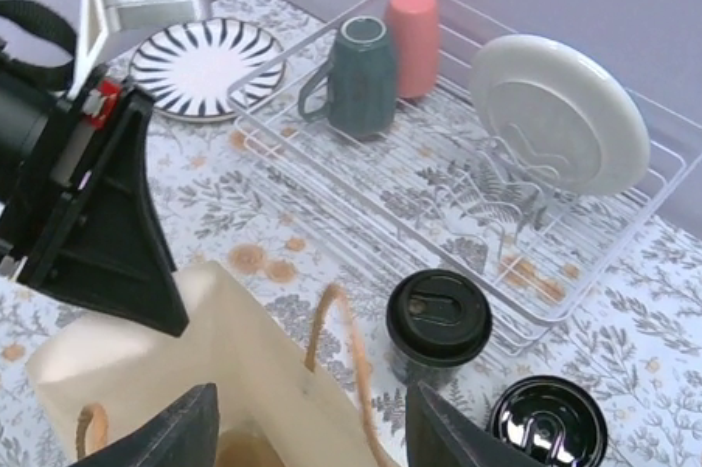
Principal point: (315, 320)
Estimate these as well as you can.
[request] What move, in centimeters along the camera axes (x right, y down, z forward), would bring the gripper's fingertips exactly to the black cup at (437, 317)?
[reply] (10.0, -2.2, 34.9)
